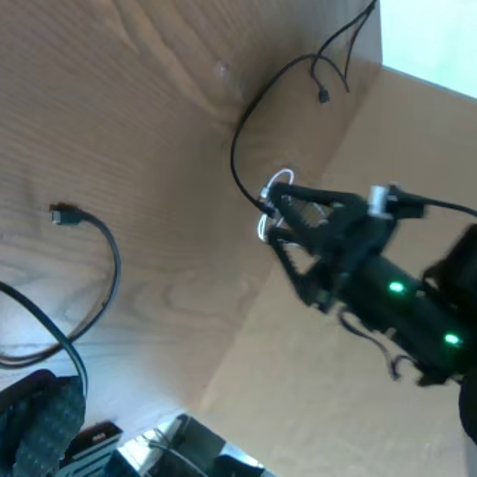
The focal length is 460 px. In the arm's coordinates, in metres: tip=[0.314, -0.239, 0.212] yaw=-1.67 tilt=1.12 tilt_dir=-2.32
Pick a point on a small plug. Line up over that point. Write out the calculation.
Small plug: at (64, 211)
Spot straight below the gripper: left of the image
Error right in the image ≈ 0.058 m
Error up in the image ≈ -0.184 m
Image right, in the arm's axes = (cos(yaw), sin(yaw)) = (cos(-1.67), sin(-1.67)) = (-0.099, -0.995)
Image up, in the arm's axes = (-sin(yaw), cos(yaw)) = (0.995, -0.099)
Move = error right * image right + error up * image up = 0.058 * (-0.099, -0.995) + (-0.184) * (0.995, -0.099) = (-0.189, -0.039) m
New position = tip + move = (0.314, -0.239) + (-0.189, -0.039) = (0.125, -0.278) m
Length of the move = sqrt((-0.189)^2 + (-0.039)^2) = 0.193 m
Lined up before the move (within 0.02 m)? 0.193 >= 0.02, so no
